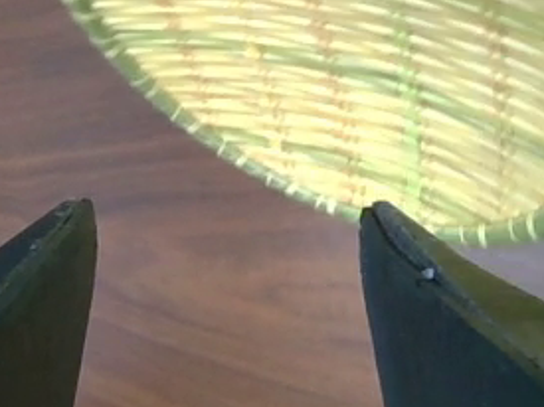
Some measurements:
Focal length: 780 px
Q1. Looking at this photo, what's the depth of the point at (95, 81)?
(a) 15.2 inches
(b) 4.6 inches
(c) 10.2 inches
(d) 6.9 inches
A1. a

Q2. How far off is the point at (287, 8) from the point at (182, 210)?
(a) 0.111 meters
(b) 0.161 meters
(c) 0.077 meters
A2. b

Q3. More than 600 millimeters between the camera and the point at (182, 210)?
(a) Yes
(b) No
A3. b

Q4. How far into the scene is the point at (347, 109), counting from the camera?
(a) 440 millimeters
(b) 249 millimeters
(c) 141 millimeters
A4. b

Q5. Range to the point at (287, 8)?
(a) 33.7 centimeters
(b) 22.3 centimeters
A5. b

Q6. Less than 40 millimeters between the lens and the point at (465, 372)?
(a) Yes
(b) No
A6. b

